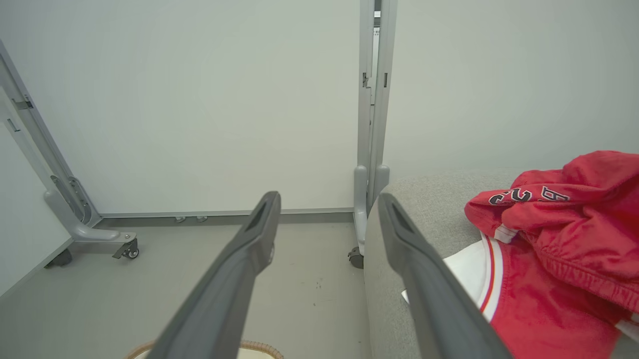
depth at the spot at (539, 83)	62.4 cm.
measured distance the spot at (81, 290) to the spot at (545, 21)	148.1 cm.
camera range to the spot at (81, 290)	71.7 cm.
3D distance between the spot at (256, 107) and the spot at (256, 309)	56.0 cm.
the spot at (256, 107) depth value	69.1 cm.
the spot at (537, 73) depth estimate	61.2 cm.
